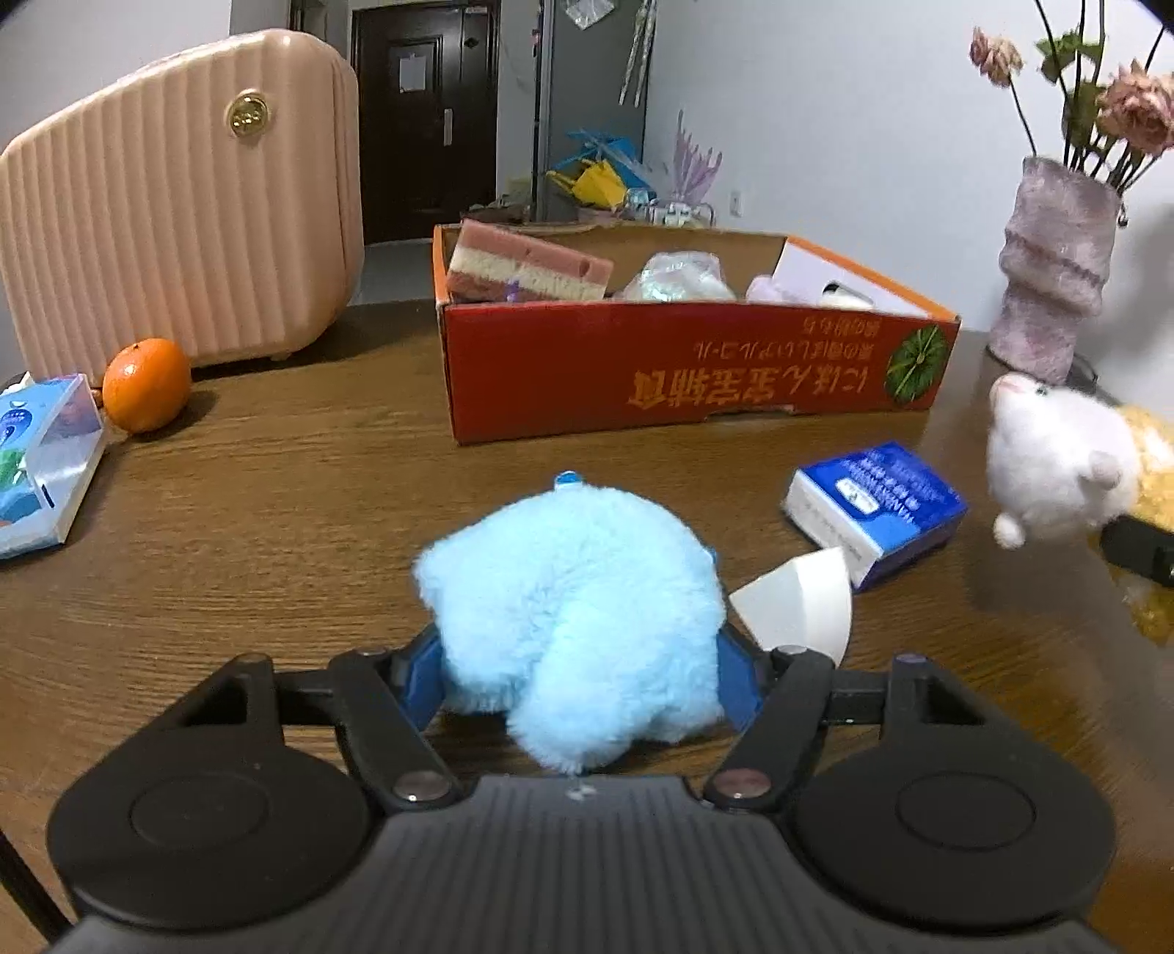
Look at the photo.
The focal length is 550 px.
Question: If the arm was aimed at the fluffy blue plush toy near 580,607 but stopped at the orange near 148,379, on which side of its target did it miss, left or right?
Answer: left

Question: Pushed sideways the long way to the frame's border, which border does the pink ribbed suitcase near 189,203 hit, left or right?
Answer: right

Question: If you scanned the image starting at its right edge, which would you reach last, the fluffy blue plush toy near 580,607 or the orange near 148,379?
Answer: the orange

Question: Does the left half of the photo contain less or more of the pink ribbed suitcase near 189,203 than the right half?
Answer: more

